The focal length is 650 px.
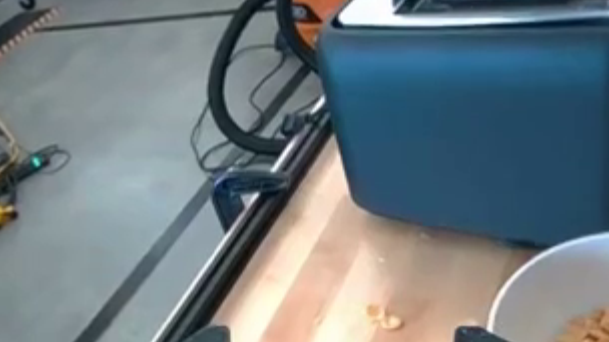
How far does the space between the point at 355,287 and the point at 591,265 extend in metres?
0.181

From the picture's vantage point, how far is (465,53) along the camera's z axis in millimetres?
411

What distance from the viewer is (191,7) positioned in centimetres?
400.9

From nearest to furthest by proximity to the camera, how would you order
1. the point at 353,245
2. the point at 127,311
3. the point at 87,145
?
the point at 353,245 → the point at 127,311 → the point at 87,145

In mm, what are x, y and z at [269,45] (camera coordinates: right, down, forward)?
(-173, -604, 3224)

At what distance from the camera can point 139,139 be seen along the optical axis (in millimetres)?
2833

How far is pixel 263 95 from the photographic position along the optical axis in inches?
111.82

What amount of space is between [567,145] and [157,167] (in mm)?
2311

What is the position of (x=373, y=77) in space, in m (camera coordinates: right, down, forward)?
(0.047, -0.063, 0.452)

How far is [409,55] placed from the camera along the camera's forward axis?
17.04 inches

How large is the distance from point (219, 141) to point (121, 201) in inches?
18.00

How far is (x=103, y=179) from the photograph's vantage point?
8.643 ft

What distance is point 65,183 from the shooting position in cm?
269.8

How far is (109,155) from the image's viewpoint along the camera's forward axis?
2.790 meters

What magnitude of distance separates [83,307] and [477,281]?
5.779ft

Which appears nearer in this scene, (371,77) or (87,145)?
(371,77)

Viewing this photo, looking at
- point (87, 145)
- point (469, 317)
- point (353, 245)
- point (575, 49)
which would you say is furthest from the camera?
point (87, 145)

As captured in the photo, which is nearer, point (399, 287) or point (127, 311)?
point (399, 287)

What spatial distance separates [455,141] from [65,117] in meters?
3.096

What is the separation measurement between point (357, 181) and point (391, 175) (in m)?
0.035

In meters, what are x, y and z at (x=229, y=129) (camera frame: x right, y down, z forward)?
(-0.277, -0.149, 2.405)

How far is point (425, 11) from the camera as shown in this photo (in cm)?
45.7

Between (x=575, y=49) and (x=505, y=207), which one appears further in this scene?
(x=505, y=207)
